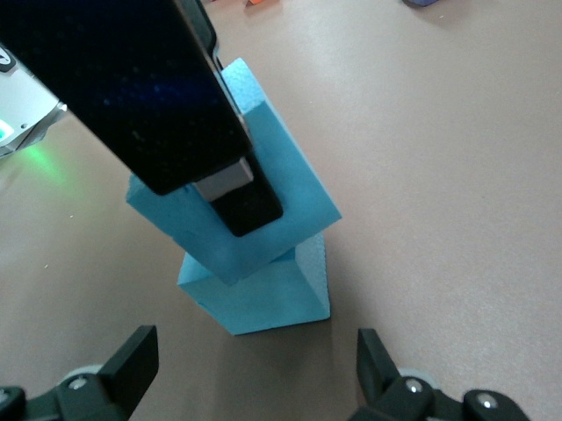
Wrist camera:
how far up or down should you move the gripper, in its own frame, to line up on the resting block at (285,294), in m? up 0.017
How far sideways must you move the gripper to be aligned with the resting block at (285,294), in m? right 0.012
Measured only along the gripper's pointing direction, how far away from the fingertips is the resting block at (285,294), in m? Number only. 0.010
